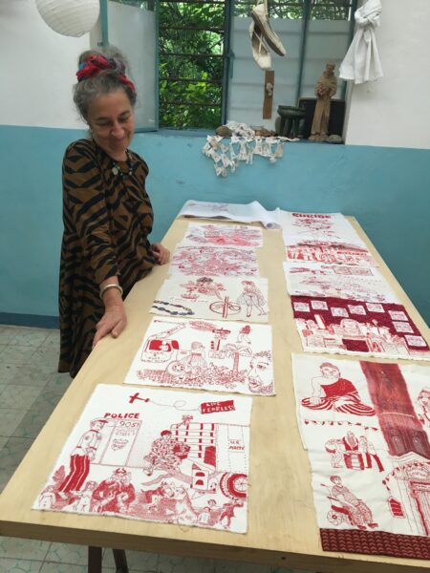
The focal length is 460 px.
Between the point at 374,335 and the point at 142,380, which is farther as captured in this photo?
the point at 374,335

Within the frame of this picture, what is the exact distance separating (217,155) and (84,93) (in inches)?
46.6

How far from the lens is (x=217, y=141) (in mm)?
2369

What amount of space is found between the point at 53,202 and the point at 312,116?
1.49m

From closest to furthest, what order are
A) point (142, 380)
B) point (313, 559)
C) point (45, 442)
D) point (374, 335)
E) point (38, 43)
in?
point (313, 559)
point (45, 442)
point (142, 380)
point (374, 335)
point (38, 43)

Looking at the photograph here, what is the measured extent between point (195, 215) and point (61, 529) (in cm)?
168

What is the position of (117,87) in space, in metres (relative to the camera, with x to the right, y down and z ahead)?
(-0.28, -0.56, 1.31)

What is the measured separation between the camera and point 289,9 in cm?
266

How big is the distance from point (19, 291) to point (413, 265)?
2311mm

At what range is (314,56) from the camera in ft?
8.91

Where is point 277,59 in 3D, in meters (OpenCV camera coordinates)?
(0.37, -1.34, 2.74)

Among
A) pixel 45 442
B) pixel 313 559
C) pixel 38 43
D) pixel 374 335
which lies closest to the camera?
pixel 313 559

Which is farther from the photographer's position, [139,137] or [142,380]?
[139,137]

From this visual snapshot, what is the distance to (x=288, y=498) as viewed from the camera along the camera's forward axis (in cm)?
75

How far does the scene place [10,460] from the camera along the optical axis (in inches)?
74.5

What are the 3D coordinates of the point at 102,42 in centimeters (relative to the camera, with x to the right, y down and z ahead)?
(-56, -122, 233)

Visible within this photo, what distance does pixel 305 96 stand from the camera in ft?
9.11

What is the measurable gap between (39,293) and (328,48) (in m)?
2.24

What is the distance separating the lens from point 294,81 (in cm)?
279

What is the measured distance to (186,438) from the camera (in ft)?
2.82

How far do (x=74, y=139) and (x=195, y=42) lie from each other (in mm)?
1018

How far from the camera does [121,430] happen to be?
88 cm
